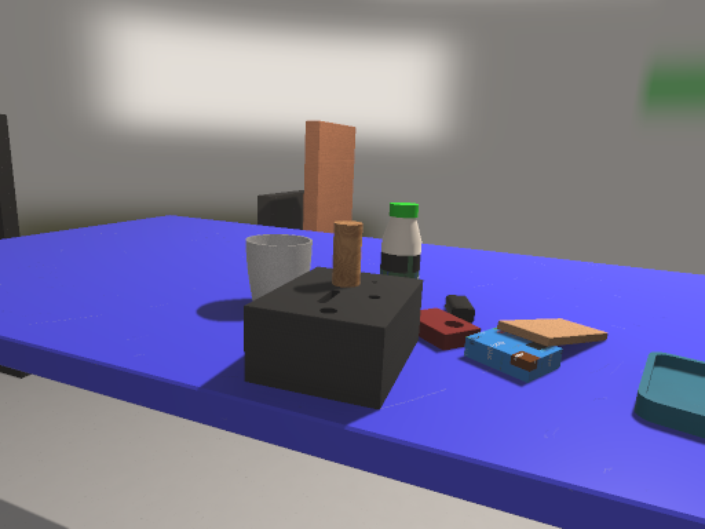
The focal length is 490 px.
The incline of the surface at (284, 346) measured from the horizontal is 90 degrees.
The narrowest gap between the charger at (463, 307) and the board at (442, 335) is 0.015 m.
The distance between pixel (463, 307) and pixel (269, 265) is 0.213 m.
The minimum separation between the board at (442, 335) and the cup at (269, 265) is 0.116 m.
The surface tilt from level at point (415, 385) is 0 degrees.
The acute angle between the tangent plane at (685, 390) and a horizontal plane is 0 degrees.
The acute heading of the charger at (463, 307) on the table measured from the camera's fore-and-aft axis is 1 degree.
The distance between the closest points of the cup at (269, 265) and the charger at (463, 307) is 0.161 m.
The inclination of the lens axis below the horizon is 13 degrees.
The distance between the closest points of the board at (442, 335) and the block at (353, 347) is 0.006 m.
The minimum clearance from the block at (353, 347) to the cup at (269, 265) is 0.038 m.
